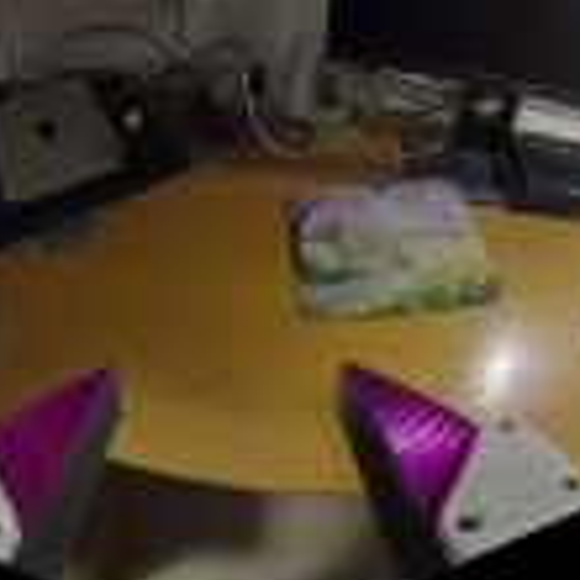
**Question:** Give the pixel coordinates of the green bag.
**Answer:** I don't see any green bag in this image.

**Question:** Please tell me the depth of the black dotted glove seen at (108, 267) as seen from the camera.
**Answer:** I don't see any black dotted glove in this image.

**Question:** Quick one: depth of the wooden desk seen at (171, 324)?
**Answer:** Looks like 50.0 cm.

